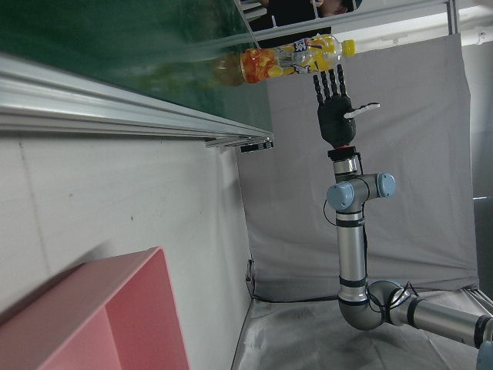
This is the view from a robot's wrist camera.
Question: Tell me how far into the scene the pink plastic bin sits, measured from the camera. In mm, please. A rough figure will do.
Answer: 496 mm

